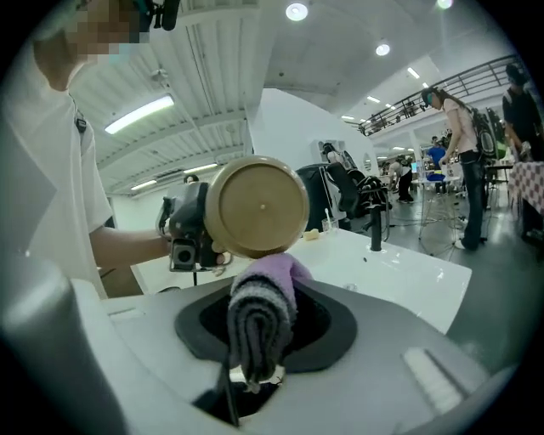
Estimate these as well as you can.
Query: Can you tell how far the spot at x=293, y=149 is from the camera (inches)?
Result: 108.8 inches
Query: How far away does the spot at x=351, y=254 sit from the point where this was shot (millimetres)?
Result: 459 millimetres
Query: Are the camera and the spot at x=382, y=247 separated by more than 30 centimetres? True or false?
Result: True
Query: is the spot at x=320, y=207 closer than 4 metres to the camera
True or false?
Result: True
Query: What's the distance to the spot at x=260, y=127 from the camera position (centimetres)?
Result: 188.0 centimetres
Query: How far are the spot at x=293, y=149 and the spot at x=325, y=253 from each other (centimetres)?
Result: 279.9 centimetres
